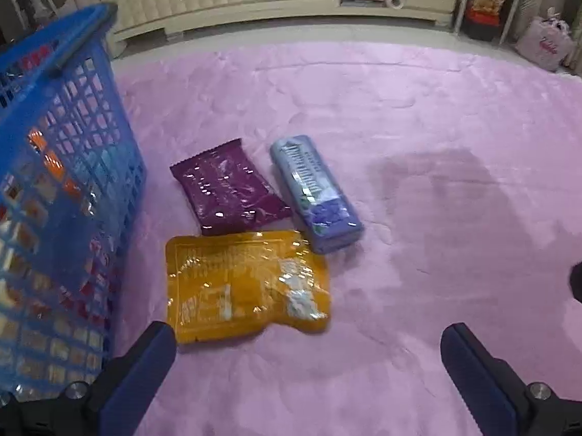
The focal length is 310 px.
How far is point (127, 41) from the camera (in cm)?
122.7
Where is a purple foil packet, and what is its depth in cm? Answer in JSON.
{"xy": [228, 190], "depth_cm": 18.6}
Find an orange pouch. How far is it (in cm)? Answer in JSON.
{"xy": [246, 285], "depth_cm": 15.6}
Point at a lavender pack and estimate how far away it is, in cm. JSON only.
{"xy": [315, 196], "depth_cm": 16.7}
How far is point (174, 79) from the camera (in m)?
0.271
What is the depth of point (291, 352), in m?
0.147
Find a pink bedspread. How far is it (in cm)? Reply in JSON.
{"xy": [430, 134], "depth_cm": 22.4}
